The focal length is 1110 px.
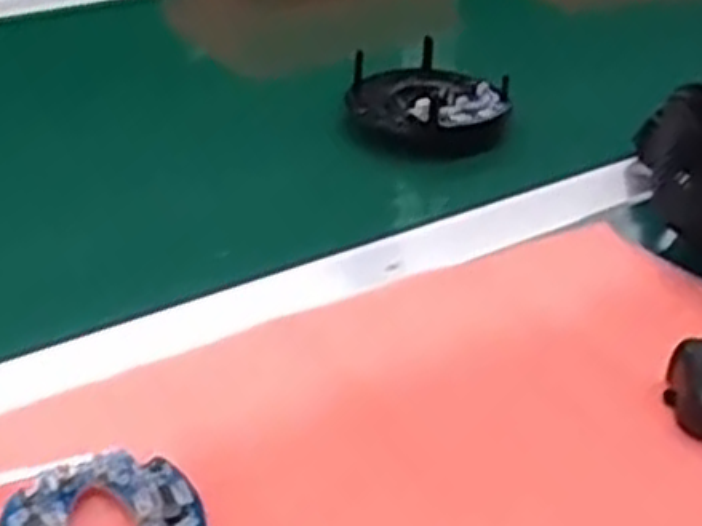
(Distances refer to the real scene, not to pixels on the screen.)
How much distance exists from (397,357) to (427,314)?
33 mm

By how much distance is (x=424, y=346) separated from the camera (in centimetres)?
47.0

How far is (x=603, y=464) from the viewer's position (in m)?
0.424

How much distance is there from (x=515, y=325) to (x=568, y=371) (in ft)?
0.111

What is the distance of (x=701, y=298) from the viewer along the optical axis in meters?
0.540

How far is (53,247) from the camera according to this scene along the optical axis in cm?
84.2

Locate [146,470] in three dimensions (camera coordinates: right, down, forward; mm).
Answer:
(-74, 76, 409)

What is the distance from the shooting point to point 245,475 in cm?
40.8

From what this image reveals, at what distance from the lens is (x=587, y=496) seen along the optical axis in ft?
1.348

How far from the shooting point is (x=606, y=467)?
0.423 metres

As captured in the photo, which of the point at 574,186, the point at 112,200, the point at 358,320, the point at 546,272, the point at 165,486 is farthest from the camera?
the point at 112,200

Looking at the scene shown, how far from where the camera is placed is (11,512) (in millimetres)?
387

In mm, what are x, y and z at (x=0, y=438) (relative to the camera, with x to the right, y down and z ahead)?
(-130, 65, 421)

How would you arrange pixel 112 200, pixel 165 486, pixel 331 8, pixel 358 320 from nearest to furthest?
pixel 165 486 → pixel 358 320 → pixel 112 200 → pixel 331 8

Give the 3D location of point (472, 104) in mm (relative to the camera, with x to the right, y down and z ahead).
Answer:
(75, -97, 679)

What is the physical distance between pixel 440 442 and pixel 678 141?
10.47 inches

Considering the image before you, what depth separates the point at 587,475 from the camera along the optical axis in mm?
419

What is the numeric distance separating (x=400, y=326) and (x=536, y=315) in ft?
0.213

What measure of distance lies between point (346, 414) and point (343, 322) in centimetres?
5.9

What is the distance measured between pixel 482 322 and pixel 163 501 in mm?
163

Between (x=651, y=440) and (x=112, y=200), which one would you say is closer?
(x=651, y=440)

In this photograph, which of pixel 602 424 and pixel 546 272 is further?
pixel 546 272
